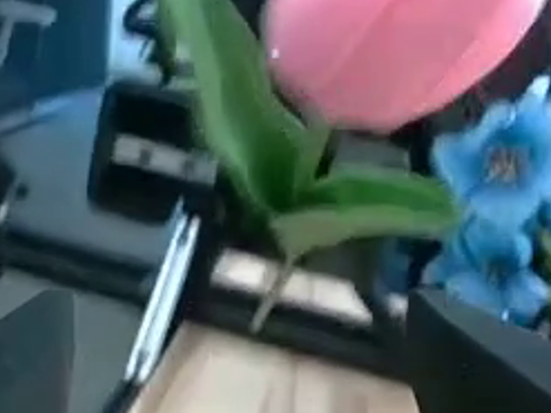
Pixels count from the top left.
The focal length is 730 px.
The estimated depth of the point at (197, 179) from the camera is 12.3 inches.
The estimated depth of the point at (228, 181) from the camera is 11.9 inches.
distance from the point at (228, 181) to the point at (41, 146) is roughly 129.8 inches
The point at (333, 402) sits 25.1 inches from the camera.
